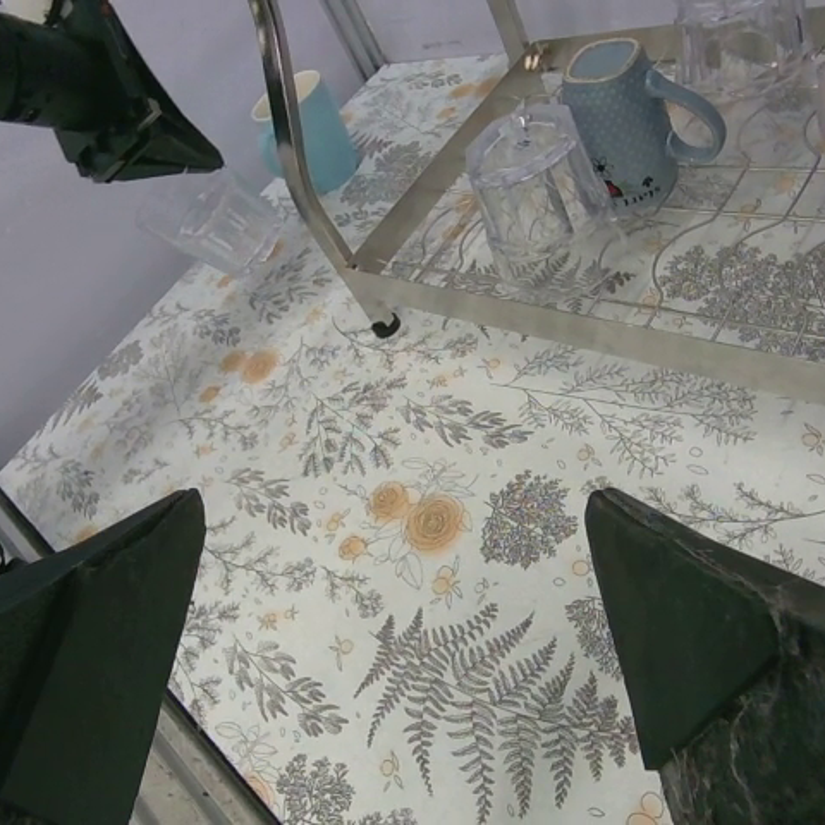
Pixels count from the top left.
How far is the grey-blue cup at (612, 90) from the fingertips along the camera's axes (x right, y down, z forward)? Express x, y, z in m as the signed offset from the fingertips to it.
(0.123, -0.209, 0.235)

